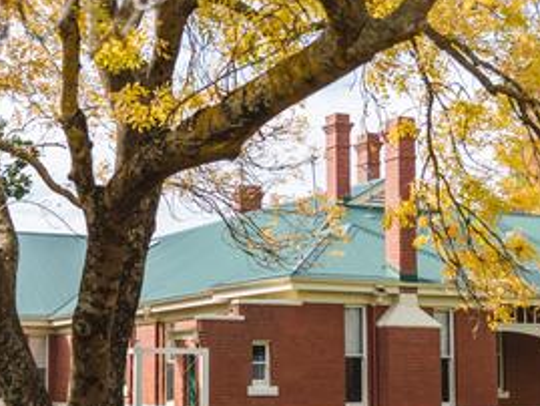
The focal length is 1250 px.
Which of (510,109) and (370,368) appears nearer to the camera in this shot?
(510,109)

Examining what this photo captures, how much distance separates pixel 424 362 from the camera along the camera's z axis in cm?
2734

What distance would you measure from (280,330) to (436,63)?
48.8 ft

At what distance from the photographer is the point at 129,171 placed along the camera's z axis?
8662 millimetres

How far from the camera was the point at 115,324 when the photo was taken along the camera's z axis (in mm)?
9876

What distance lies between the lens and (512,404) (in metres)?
30.8

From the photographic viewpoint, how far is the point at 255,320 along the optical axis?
2567cm

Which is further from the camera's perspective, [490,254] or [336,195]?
[336,195]

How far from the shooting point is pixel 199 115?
808cm

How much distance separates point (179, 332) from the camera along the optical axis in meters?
27.6

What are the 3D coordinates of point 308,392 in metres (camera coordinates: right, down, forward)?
(0.80, 3.98, 26.25)

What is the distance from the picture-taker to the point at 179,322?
90.7 feet

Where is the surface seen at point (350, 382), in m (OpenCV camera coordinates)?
(1.74, 3.90, 27.15)

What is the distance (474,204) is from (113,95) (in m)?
4.12

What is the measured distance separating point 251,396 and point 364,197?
7259mm

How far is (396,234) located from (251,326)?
4.19m

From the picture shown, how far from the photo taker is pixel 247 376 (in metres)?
25.6

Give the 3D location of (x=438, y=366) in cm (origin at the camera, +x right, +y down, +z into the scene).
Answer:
(368, 358, 2746)

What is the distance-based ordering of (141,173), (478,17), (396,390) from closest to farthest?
1. (141,173)
2. (478,17)
3. (396,390)

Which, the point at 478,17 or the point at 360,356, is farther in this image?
the point at 360,356

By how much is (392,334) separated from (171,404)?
5097 mm

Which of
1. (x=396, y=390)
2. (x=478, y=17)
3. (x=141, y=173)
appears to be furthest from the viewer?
(x=396, y=390)

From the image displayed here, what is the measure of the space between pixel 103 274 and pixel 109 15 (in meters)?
1.91
